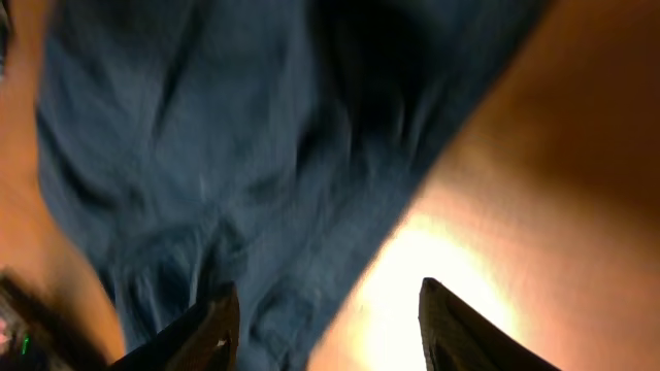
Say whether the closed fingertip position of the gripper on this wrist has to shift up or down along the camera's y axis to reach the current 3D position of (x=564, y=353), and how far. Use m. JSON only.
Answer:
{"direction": "down", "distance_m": 0.031}

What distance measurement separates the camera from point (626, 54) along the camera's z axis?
0.107 meters

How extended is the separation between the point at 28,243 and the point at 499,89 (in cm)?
54.4

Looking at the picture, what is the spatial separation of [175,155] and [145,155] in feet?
0.129

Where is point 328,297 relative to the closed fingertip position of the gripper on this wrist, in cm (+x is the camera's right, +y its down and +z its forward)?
(0.1, 2.7, 8.8)

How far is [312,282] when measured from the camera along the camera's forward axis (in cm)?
18.7

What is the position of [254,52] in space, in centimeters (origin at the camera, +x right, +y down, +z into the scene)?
(-4.0, -7.2, 18.2)

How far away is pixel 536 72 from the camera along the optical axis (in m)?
0.120

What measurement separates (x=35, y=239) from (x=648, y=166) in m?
0.553

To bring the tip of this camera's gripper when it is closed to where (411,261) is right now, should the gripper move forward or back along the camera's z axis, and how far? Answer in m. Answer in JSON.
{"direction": "forward", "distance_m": 0.060}

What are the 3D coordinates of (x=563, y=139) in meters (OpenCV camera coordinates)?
(0.085, -0.016, 0.118)

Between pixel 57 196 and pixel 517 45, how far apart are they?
43.0cm

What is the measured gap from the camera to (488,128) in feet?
0.429

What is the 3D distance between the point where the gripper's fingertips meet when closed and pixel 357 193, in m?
0.078

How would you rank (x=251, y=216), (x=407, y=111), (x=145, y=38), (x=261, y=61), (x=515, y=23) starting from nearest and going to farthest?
(x=515, y=23), (x=407, y=111), (x=261, y=61), (x=251, y=216), (x=145, y=38)

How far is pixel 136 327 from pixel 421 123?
12.11 inches

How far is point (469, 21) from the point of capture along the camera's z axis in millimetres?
128

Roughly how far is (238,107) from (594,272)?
184 mm

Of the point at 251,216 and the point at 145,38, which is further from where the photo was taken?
the point at 145,38

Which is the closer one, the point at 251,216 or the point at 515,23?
the point at 515,23

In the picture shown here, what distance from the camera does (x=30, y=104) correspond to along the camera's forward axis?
359mm

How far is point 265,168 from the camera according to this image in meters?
0.190

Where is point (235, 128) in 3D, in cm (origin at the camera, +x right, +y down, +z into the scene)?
(-5.5, -3.4, 20.1)

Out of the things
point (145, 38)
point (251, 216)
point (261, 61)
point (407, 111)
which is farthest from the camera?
point (145, 38)

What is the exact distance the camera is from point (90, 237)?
329 millimetres

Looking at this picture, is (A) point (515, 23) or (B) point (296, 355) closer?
(A) point (515, 23)

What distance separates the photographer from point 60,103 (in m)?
0.316
